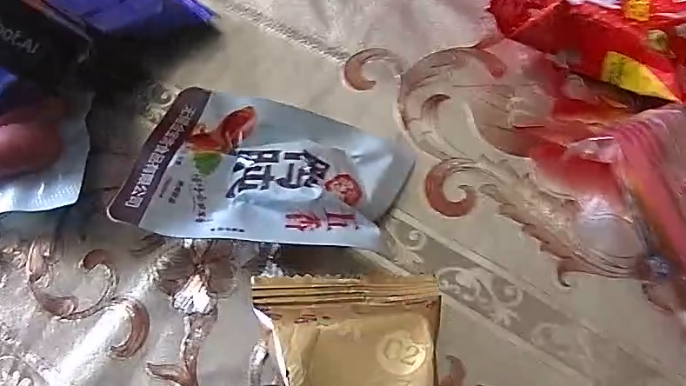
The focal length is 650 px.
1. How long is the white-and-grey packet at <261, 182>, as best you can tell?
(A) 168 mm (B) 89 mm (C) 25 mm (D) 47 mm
B
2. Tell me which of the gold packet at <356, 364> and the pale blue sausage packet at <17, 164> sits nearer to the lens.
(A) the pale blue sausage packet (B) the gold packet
B
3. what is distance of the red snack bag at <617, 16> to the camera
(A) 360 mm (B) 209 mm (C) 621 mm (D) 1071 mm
B
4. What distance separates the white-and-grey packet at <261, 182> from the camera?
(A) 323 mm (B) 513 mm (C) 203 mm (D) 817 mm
C
